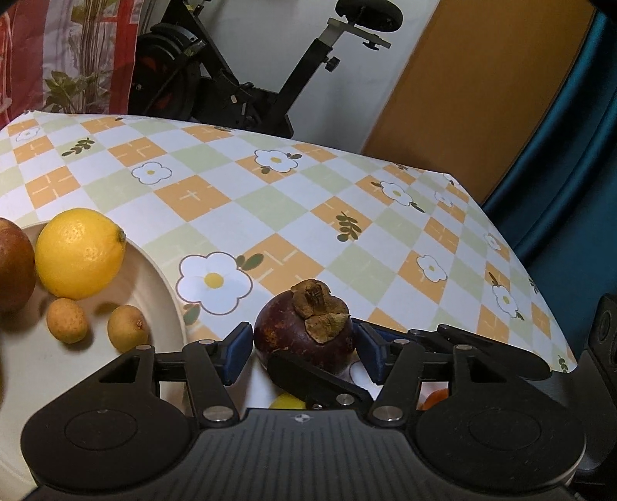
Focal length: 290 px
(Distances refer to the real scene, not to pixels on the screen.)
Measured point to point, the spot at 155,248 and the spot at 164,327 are 7.8cm apart.
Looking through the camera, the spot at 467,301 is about 28.5cm away.
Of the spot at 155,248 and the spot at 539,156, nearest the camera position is the spot at 155,248.
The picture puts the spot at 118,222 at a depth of 20.2cm.
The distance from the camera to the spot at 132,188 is 23.2cm.
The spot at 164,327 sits 14.8cm from the camera.
